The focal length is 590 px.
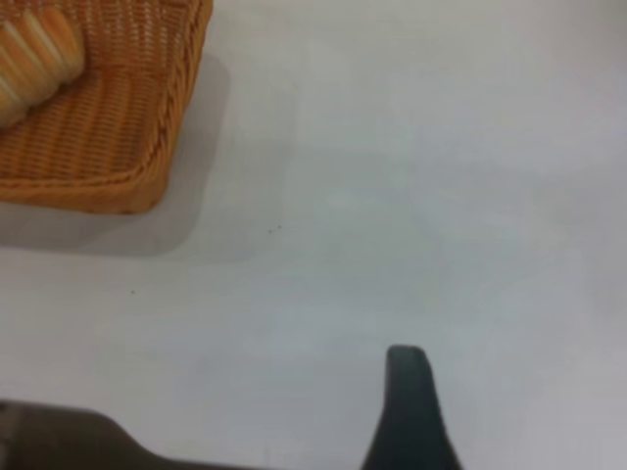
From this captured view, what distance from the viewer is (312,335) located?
42.5 centimetres

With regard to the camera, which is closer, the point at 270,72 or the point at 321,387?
the point at 321,387

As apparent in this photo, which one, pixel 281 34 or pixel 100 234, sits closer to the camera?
pixel 100 234

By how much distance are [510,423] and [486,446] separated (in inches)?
0.94

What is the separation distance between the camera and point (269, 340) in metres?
0.422

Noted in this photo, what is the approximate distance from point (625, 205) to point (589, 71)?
134 millimetres

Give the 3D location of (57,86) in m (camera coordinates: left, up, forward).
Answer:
(0.196, 0.120, 0.470)

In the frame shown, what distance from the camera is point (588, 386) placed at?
417 millimetres

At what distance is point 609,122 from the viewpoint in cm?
51.1

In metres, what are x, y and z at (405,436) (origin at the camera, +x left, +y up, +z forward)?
(-0.015, -0.030, 0.092)

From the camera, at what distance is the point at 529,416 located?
40.7cm

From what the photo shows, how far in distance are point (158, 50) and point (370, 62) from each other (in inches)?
7.20

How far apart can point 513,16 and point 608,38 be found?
0.088m

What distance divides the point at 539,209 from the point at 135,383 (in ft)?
1.084

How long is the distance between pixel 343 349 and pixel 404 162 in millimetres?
166

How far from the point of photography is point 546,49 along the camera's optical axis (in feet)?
1.782

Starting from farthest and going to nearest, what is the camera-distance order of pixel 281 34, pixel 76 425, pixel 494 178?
1. pixel 281 34
2. pixel 494 178
3. pixel 76 425

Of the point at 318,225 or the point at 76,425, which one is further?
the point at 318,225

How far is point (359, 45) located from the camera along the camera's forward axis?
53.9 cm

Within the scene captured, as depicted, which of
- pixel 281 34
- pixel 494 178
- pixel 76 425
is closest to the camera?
pixel 76 425

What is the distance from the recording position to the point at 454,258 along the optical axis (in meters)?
0.454

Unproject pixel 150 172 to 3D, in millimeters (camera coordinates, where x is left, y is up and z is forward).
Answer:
(98, 41, 369)

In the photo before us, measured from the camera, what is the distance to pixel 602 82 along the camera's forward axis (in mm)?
529
